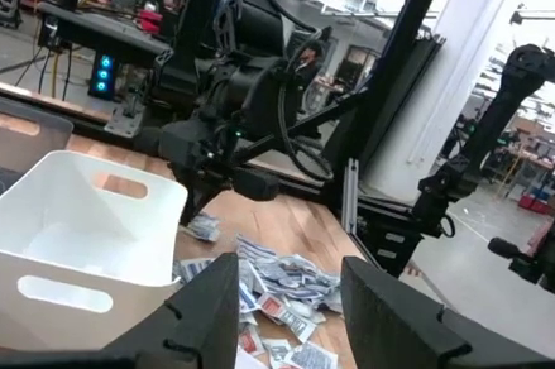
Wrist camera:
the white packet at [309, 356] approach depth from the jaw tips:
21 centimeters
gripper-frame in-plane TCP move to the white packet at [309, 356]:
4 centimeters right / 21 centimeters down
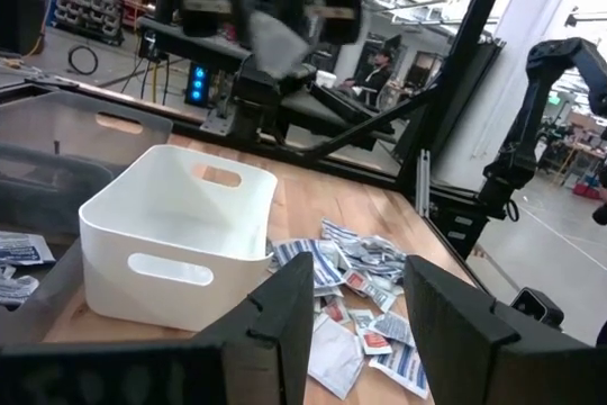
the small white packet at [400, 365] approach depth from the jaw tips:
16 centimeters
gripper-frame in-plane TCP move to the small white packet at [400, 365]:
5 centimeters right / 19 centimeters down
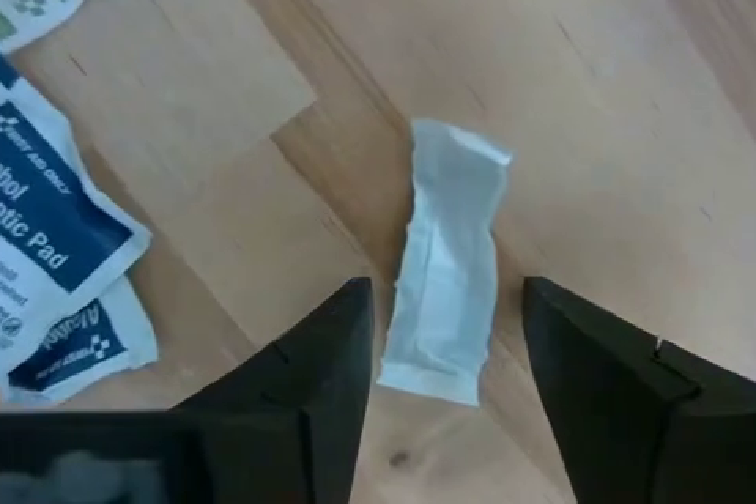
gripper-frame in-plane TCP move to the white packet at [24, 241]:
9 centimeters left / 2 centimeters up
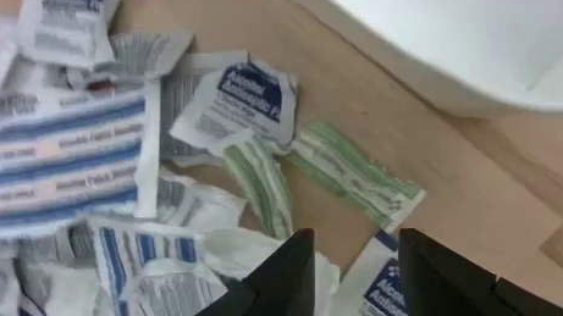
gripper-frame in-plane TCP move to the green-printed packet at [327, 158]:
1 centimeter left / 1 centimeter up
